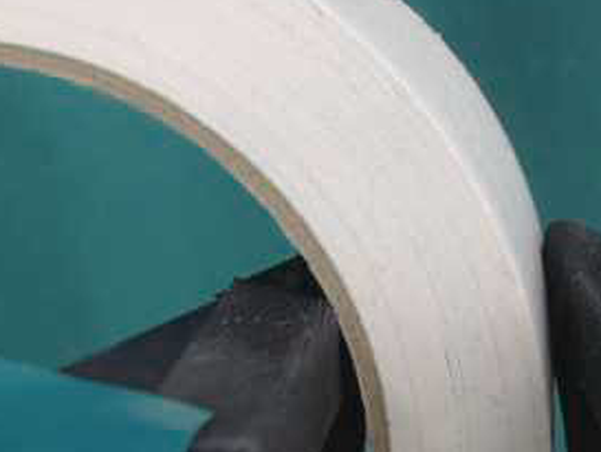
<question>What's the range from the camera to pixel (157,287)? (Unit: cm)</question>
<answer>34.6</answer>
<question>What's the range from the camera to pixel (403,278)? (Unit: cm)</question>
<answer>12.1</answer>
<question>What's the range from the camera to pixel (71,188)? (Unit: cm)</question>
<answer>35.1</answer>
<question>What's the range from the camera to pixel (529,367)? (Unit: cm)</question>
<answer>12.2</answer>
